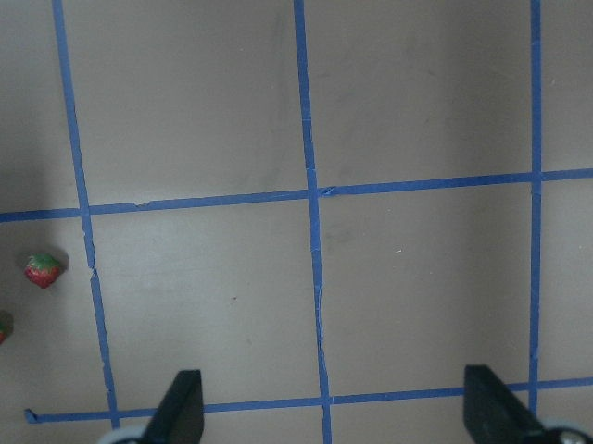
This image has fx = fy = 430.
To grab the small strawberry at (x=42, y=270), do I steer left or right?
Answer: I'd say left.
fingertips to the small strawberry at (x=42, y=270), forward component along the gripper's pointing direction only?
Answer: 0.276 m forward.
